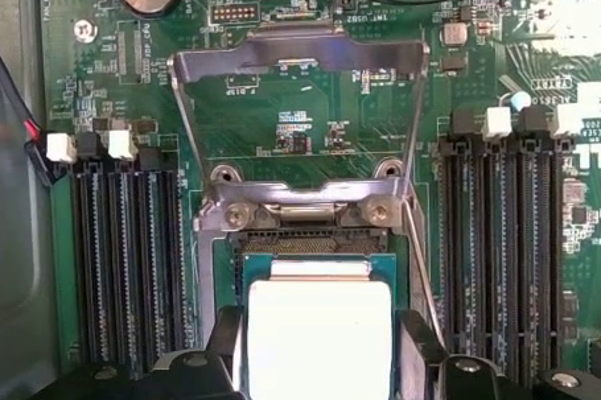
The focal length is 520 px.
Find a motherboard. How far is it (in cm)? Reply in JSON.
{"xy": [546, 89], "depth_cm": 16.9}
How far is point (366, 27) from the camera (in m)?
0.173
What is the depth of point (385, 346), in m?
0.138
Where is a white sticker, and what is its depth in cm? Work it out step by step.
Location: (599, 98)
Opposite edges: (599, 82), (599, 118)
Apparent span = 118 - 82 = 36 px
Real span ≈ 1.2 cm
Distance from the camera = focal length · real span / apparent span = 520 · 1.2 / 36 = 17.3 cm
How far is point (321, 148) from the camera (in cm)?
17.6
